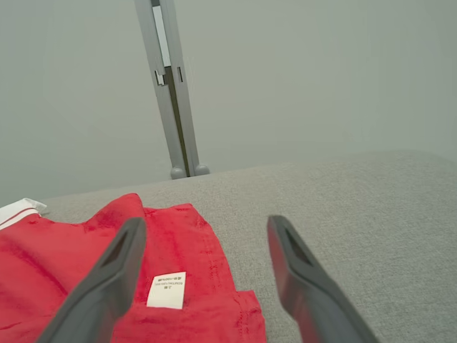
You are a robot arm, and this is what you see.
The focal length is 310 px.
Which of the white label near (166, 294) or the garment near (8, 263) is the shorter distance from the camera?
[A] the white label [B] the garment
A
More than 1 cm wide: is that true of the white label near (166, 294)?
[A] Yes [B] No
A
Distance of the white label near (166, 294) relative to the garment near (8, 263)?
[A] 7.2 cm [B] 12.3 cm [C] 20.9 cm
C
